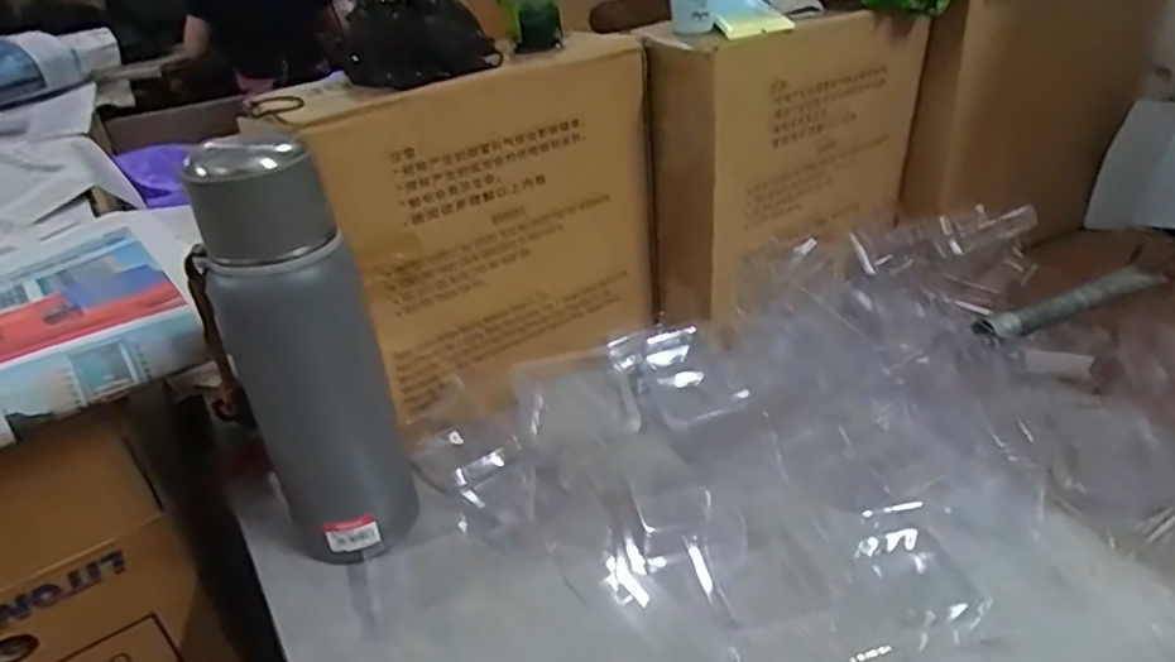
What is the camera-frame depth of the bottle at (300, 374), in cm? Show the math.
Edges: (224, 137), (355, 563)
True span across the line of sight ≈ 26.7 cm
Span in pixels = sqrt((355 - 224)^2 + (563 - 137)^2) = 446 px
Focal length ≈ 730 px
Distance from the camera = focal length * true span / span in pixels = 730 * 26.7 / 446 = 43.7 cm
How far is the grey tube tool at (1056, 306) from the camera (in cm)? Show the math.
Edges: (981, 335), (1157, 272)
True span across the line of sight ≈ 15.5 cm
Span in pixels = sqrt((1157 - 981)^2 + (335 - 272)^2) = 187 px
Distance from the camera = focal length * true span / span in pixels = 730 * 15.5 / 187 = 60.5 cm
